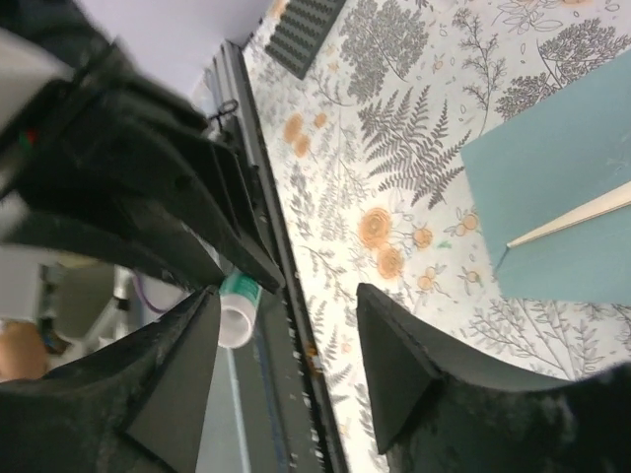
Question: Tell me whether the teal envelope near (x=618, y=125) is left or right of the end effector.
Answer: right

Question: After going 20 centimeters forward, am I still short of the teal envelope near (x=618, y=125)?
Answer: no

